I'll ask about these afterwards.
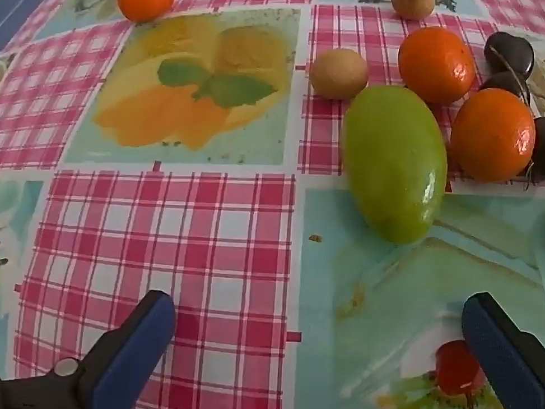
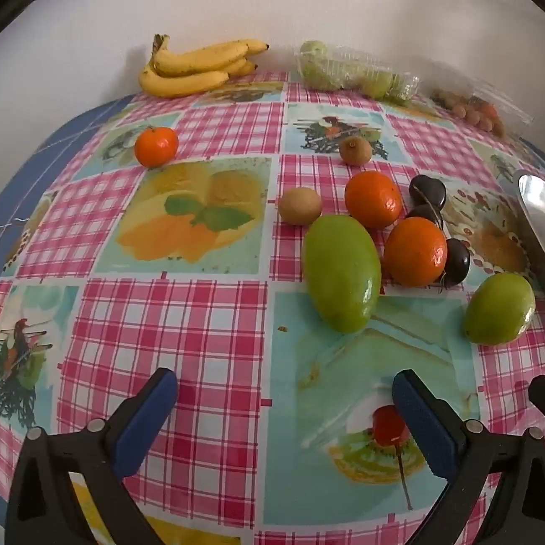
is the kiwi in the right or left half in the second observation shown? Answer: right
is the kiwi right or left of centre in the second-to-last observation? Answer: right
